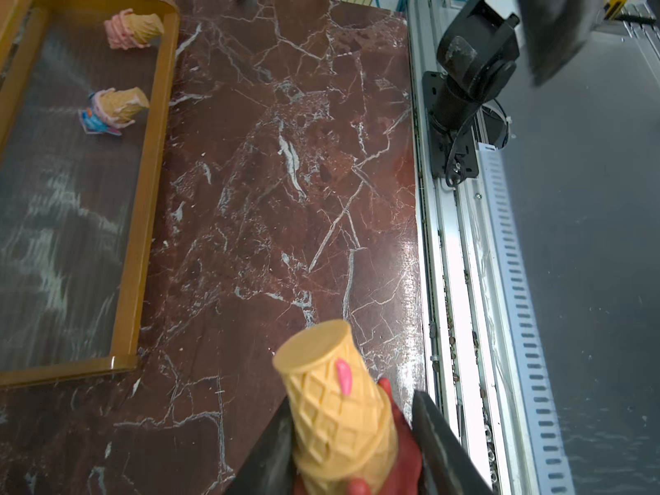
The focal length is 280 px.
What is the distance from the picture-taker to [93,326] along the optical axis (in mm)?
309

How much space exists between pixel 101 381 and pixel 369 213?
1.089 ft

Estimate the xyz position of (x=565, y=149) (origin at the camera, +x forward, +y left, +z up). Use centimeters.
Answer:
(42.7, -39.5, 15.3)

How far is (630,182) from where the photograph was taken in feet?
1.34

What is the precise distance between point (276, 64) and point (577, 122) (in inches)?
20.83

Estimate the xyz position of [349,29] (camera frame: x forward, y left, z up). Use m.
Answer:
(0.509, -0.039, 0.377)

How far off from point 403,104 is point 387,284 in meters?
0.29

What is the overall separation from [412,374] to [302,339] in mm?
267

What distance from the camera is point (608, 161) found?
421mm

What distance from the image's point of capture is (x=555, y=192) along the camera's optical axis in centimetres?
39.6

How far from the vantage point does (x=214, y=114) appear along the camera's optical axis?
42.1 cm

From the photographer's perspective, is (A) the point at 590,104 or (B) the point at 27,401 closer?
(B) the point at 27,401

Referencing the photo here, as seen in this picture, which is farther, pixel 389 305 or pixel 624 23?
pixel 624 23

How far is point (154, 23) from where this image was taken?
0.41 metres

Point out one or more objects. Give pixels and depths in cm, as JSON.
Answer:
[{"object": "bottom tier", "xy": [148, 172], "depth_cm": 35.3}, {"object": "cone", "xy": [336, 407], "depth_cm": 6.9}]

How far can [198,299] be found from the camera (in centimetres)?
32.5

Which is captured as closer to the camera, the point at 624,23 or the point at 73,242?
the point at 73,242

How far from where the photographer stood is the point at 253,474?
63mm
